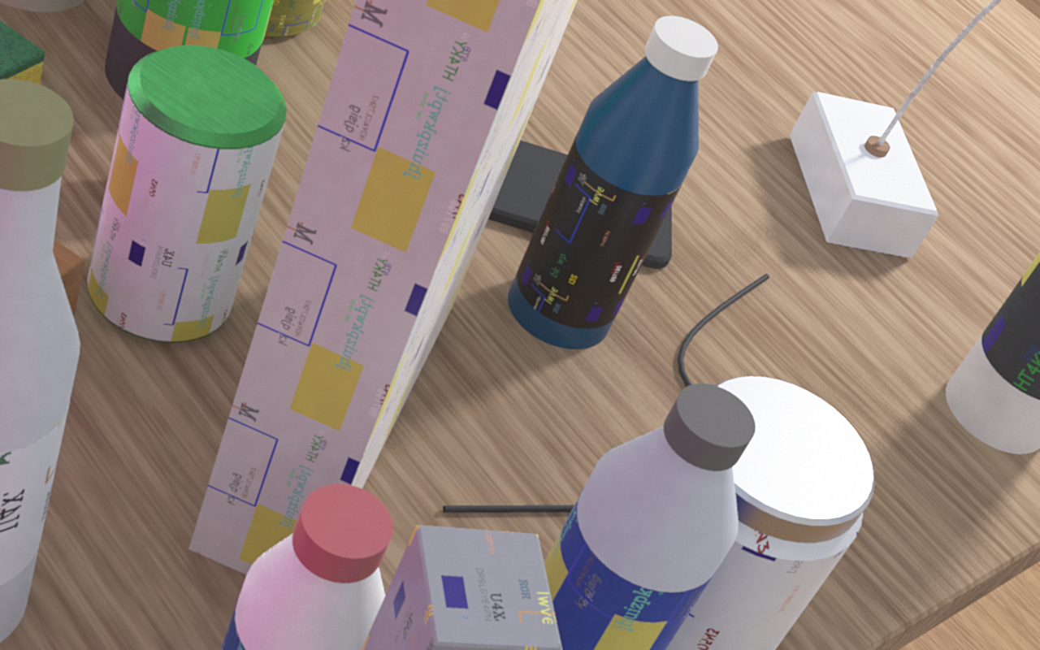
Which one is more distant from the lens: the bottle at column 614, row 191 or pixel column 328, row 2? pixel column 328, row 2
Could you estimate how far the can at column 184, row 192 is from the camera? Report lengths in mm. 695
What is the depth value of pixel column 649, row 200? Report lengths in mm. 781
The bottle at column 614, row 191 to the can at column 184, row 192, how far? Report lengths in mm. 199
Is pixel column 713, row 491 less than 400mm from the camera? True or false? False.
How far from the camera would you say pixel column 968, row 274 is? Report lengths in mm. 1007
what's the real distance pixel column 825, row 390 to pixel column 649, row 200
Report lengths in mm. 172
